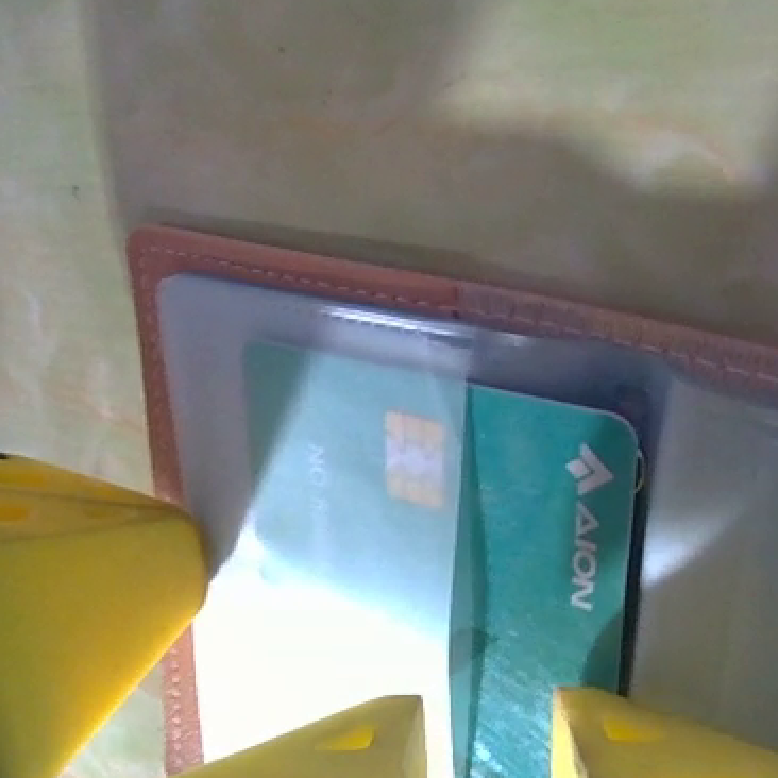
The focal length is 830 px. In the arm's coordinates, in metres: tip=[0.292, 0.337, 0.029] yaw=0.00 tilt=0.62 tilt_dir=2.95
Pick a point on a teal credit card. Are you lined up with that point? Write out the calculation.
Teal credit card: pixel (532, 598)
Going straight down, the gripper lands at: (532, 686)
Offset right in the image ≈ 0.000 m
Offset up in the image ≈ 0.012 m
Image right, in the arm's axes = (cos(yaw), sin(yaw)) = (cos(0.00), sin(0.00)) = (1.000, 0.000)
Image up, in the arm's axes = (-sin(yaw), cos(yaw)) = (0.000, 1.000)
Move = offset right × image right + offset up × image up = 0.000 × (1.000, 0.000) + 0.012 × (0.000, 1.000) = (0.000, 0.012) m
Target = tip + move = (0.292, 0.337) + (0.000, 0.012) = (0.292, 0.349) m
Distance to move = √(0.000² + 0.012²) = 0.012 m
Lined up (within 0.02 m)? 0.012 < 0.02, so yes
